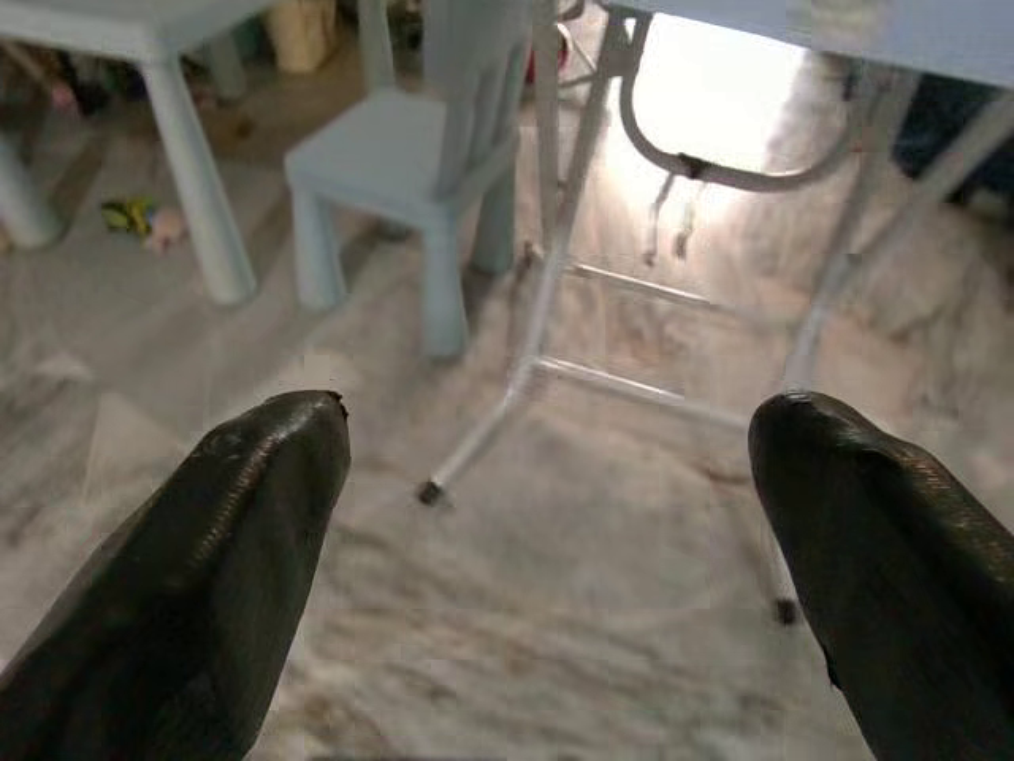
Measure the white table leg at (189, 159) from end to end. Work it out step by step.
True size ~ 39.5 cm
Edges: (158, 64), (237, 301)
Size in pixels = sqrt((237 - 158)**2 + (301 - 64)**2) = 250 px
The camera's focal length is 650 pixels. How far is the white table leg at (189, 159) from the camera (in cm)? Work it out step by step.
Depth = focal length * true size / size in pixels = 650 * 39.5 / 250 = 102.7 cm
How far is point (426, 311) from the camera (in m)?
1.050
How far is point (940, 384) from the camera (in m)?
1.172
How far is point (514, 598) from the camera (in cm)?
85.2
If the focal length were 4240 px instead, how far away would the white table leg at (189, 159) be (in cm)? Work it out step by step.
Depth = focal length * true size / size in pixels = 4240 * 39.5 / 250 = 669.9 cm
